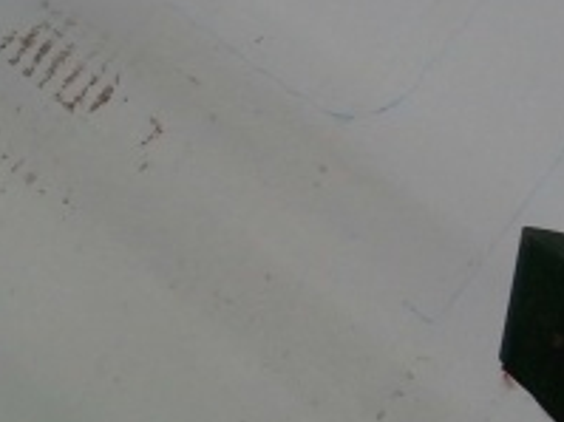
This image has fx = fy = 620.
Q: What's the camera's distance to the point at <347, 361>? Measure in metres. Digits only.
A: 0.263
Q: How far is the point at <208, 222> from the point at <58, 32>? Measure in metres. Digits only.
A: 0.132
Q: How far does the point at <208, 222> lie from the point of view of this shot? Measure in metres. Digits only.
A: 0.280
Q: Estimate how far from the lens the point at <66, 256> is. Measure in metres. Digits only.
A: 0.273
Q: hey which is further back, the point at <528, 270> or the point at <171, 301>
A: point at <171, 301>
Q: Could you estimate how far the point at <372, 128> is from the camera? Measure in metres. Digits only.
A: 0.297
Q: Please report the distance between the lens and the point at <58, 32>. Measure in metres. Digits only.
A: 0.309
